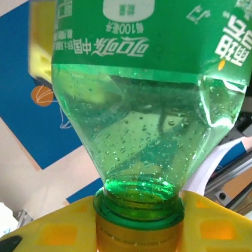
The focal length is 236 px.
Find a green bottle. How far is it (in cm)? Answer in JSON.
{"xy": [152, 128], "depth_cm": 6.4}
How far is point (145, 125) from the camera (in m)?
0.064
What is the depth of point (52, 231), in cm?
6.9
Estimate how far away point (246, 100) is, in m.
0.135
